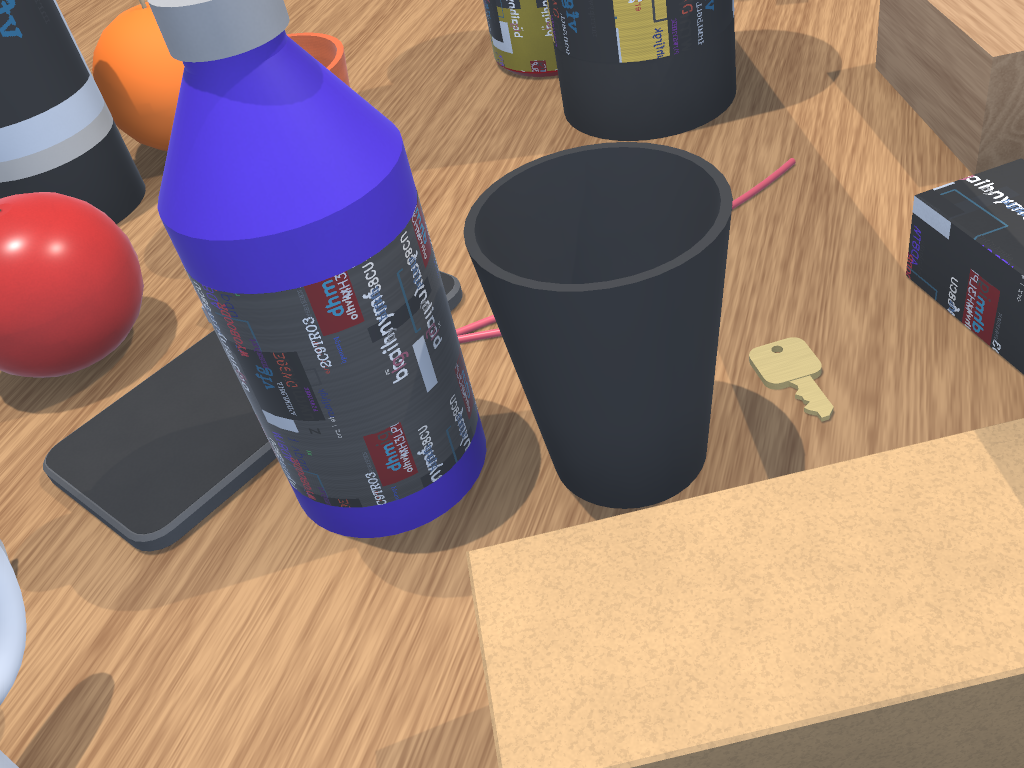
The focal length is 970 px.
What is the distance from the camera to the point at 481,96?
53.9 centimetres

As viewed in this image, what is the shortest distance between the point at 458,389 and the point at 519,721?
5.21 inches

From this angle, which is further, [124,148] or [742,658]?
[124,148]

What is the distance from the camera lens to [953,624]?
185 millimetres

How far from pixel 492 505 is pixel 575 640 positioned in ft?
0.385

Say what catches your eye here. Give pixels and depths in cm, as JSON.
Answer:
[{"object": "key", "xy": [792, 372], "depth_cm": 32.9}]

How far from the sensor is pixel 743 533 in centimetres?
21.0

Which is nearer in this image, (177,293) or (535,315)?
(535,315)

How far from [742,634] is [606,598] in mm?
29

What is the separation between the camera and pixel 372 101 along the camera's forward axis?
56.0cm

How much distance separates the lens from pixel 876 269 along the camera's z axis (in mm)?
366

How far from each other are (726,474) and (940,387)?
7.8 cm

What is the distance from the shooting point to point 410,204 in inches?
10.30

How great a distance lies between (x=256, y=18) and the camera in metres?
0.225

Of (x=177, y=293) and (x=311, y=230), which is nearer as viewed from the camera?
(x=311, y=230)

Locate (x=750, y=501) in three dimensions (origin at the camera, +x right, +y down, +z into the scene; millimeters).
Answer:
(53, 26, 216)

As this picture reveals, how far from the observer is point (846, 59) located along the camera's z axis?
0.495 m

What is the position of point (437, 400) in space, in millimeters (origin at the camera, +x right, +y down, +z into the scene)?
(-22, 5, 291)
